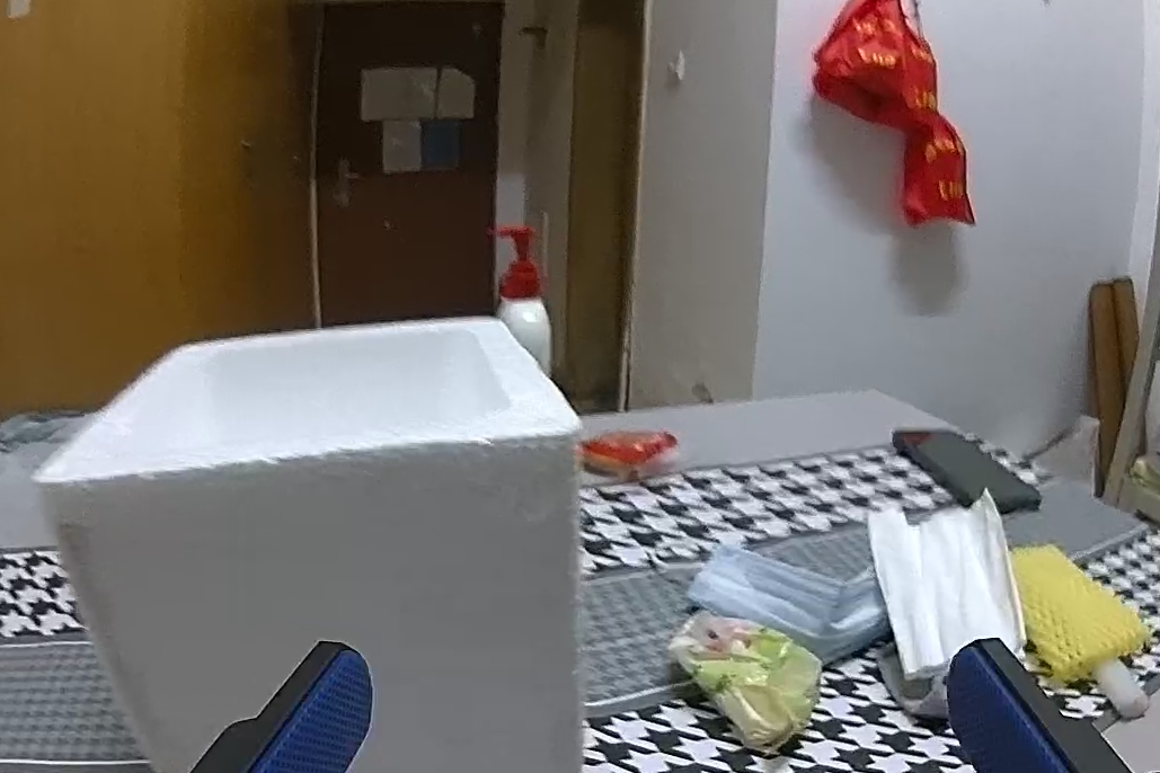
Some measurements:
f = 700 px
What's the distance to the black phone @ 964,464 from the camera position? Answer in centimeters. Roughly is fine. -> 58 cm
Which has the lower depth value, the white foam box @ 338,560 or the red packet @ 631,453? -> the white foam box
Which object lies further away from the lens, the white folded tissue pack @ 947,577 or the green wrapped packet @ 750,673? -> the white folded tissue pack
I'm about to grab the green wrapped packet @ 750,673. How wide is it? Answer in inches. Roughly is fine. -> 2 in
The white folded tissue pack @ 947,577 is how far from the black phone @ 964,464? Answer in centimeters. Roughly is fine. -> 26 cm
